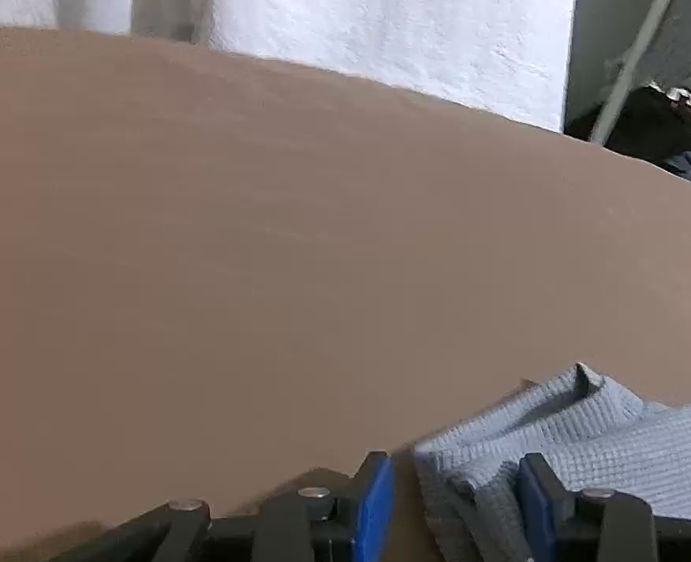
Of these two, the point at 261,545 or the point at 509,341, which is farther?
the point at 509,341

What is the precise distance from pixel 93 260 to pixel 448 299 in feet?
0.558

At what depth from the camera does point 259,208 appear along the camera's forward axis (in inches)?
12.28

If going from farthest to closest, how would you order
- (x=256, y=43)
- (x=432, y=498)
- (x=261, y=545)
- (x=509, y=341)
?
(x=256, y=43), (x=509, y=341), (x=432, y=498), (x=261, y=545)

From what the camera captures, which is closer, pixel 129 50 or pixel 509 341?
pixel 509 341

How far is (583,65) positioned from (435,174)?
0.717 m

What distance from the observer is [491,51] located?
696 mm

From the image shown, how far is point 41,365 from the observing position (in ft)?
0.642

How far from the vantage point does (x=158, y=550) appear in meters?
0.079

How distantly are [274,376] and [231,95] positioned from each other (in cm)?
28.5

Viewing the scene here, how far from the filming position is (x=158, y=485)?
6.69 inches

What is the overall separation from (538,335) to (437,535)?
0.139m

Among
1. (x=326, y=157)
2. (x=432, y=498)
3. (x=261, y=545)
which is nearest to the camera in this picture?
(x=261, y=545)

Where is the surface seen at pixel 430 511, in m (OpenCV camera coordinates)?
(0.025, 0.072, 0.171)

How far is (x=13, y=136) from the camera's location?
0.319m

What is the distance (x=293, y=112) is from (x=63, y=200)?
0.201m

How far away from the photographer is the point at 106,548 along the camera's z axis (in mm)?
79

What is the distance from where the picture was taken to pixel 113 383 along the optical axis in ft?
0.650

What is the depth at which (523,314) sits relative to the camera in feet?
0.943

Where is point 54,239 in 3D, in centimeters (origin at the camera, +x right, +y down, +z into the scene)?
(-13.9, -2.3, 25.3)

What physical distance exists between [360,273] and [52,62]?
343 millimetres

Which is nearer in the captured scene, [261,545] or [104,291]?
[261,545]

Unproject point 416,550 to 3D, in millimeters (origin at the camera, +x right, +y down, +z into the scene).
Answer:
(20, 82, 164)
